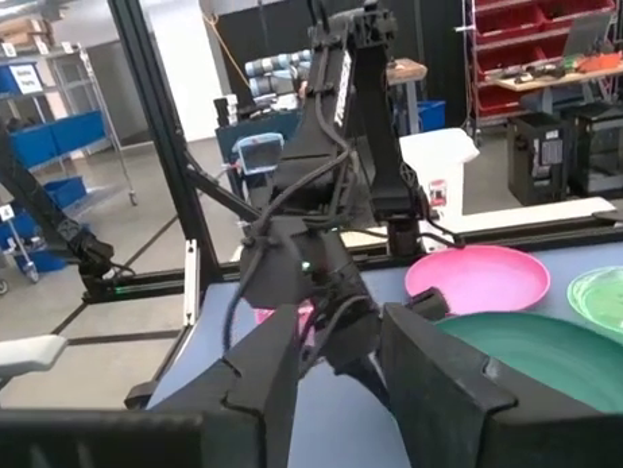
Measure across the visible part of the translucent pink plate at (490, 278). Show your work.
Physical size ~ 18.7 cm
Edges: (406, 284), (547, 274)
Size in pixels = sqrt((547 - 406)**2 + (284 - 274)**2) = 141 px
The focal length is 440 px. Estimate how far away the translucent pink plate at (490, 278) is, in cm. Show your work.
Depth = focal length * physical size / size in pixels = 440 * 18.7 / 141 = 58.4 cm
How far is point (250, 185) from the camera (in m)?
2.76
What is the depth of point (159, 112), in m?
0.69
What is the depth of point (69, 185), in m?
3.77
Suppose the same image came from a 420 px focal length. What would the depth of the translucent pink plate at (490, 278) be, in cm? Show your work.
Depth = focal length * physical size / size in pixels = 420 * 18.7 / 141 = 55.7 cm
